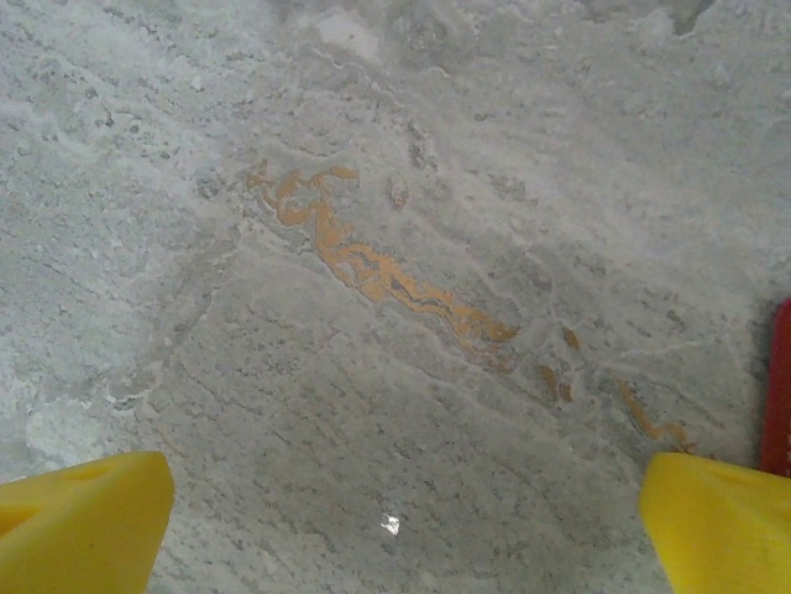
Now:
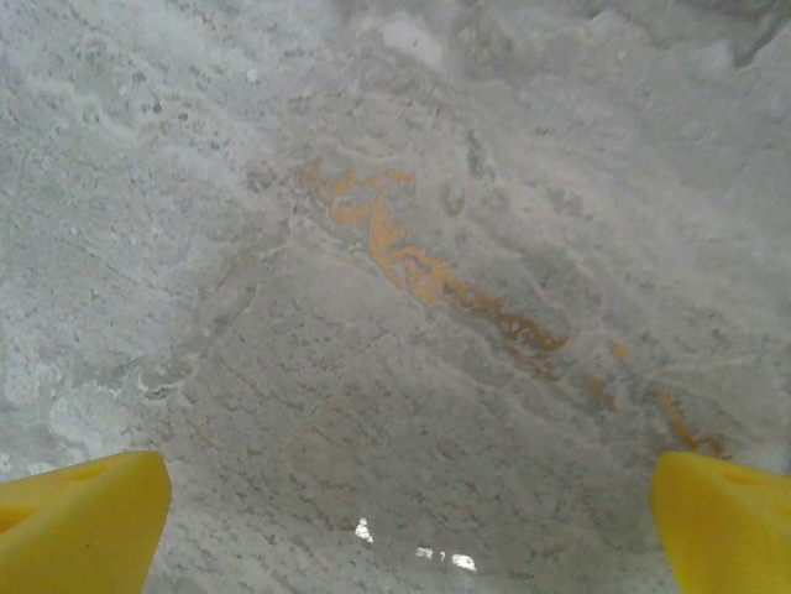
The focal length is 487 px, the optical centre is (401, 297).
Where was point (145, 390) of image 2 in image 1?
[113, 401]
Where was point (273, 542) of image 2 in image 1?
[241, 547]
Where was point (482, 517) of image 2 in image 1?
[443, 516]
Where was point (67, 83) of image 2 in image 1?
[25, 104]
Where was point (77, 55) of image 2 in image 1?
[33, 76]
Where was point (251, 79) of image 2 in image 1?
[196, 87]
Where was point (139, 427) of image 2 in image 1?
[109, 438]
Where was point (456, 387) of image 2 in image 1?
[410, 384]
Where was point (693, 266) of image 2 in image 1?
[645, 246]
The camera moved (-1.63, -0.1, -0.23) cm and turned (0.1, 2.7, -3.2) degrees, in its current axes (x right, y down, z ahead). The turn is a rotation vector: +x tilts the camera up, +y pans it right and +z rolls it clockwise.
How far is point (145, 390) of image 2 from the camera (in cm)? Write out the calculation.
Same point in image 1: (113, 401)
Lens distortion: small
Corrected for the turn = (113, 401) rotated by (-0.1, -2.7, 3.2) degrees = (75, 388)
Shift in x = 75 − 145 = -70 px
Pixels from centre = 75 − 401 = -326 px
Depth = (focal length × move right − pixels from centre × move ahead) / shift = (487 × (-1.63) − (-326) × (-0.23)) / (-70) = (-793.81 − 74.98) / (-70) = -868.79 / (-70) = 12.4 cm
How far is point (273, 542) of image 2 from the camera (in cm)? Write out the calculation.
Same point in image 1: (241, 547)
Lens distortion: small
Corrected for the turn = (241, 547) rotated by (-0.1, -2.7, 3.2) degrees = (201, 542)
Shift in x = 201 − 273 = -72 px
Pixels from centre = 201 − 401 = -200 px
Depth = (focal length × move right − pixels from centre × move ahead) / shift = (487 × (-1.63) − (-200) × (-0.23)) / (-72) = (-793.81 − 46) / (-72) = -839.81 / (-72) = 11.7 cm
